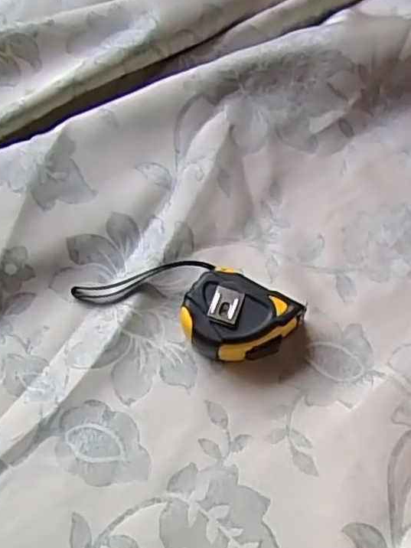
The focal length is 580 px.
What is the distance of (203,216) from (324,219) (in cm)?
10.9

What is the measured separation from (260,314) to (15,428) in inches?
8.24

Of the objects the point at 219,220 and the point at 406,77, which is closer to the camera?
the point at 219,220

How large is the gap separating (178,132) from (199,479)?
1.000ft

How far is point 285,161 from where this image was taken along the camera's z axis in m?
0.545

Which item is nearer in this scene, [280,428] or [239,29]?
[280,428]

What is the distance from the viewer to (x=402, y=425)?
438 mm

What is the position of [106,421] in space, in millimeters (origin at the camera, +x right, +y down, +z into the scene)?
(-78, 115, 448)

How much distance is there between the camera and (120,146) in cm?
52.5

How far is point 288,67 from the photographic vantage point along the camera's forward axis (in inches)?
21.56

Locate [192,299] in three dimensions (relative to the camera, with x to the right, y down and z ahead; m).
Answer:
(-0.010, 0.020, 0.453)

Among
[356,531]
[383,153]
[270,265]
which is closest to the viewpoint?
[356,531]

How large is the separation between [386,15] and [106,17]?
0.878 ft

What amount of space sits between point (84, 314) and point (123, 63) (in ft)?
0.772

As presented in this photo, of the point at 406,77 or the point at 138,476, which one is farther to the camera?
the point at 406,77

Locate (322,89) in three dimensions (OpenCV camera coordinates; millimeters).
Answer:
(109, -172, 553)

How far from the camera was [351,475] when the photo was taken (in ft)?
1.385

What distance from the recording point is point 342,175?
1.791 feet

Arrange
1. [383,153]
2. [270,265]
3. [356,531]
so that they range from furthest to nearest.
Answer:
1. [383,153]
2. [270,265]
3. [356,531]

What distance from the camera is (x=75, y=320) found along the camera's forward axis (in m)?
0.485

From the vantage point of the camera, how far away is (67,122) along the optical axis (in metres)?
0.522

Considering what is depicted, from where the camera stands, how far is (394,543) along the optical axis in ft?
1.325

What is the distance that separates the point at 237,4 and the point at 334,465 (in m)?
0.433
